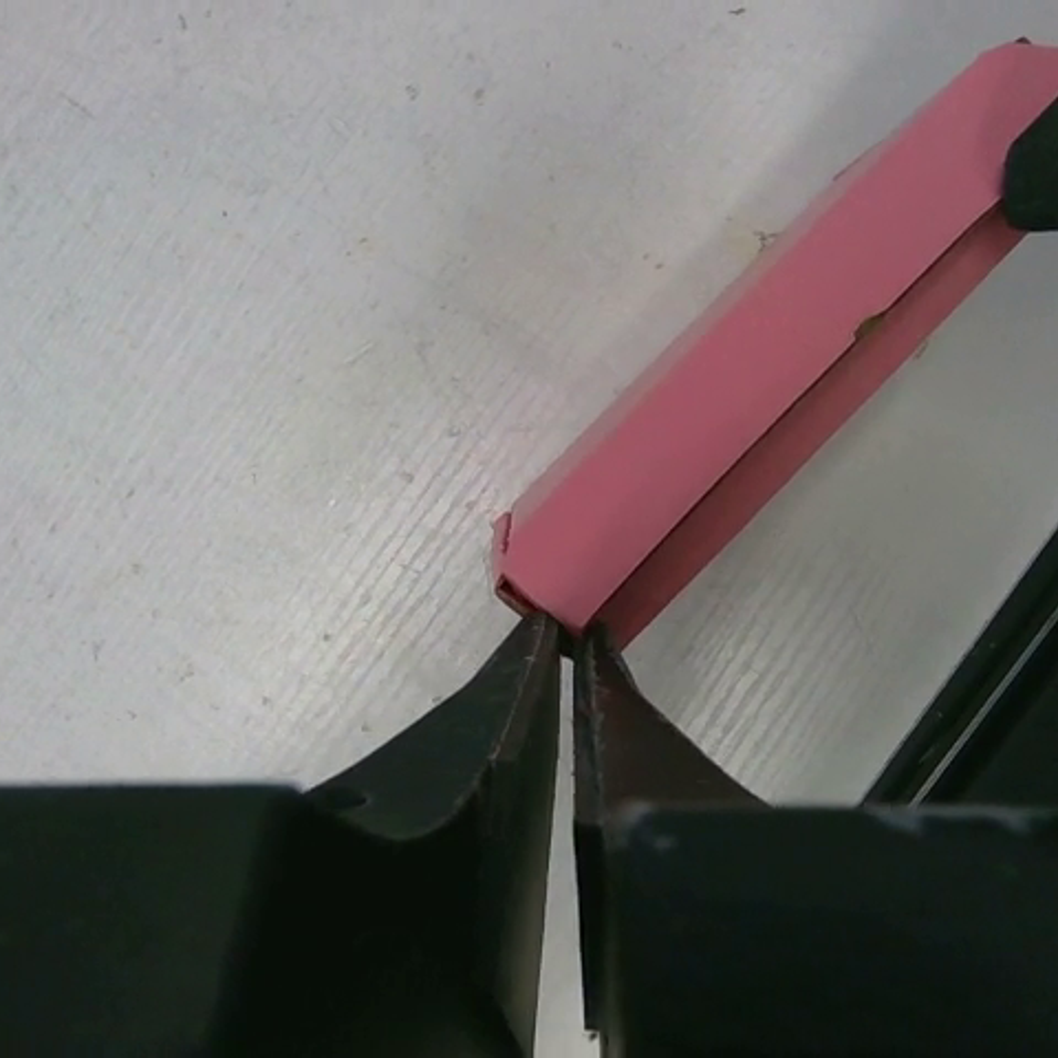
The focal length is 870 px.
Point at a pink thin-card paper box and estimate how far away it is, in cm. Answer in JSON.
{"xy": [772, 369], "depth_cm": 14.1}
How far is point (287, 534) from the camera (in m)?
0.228
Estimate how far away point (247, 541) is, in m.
0.228
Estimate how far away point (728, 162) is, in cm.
22.4
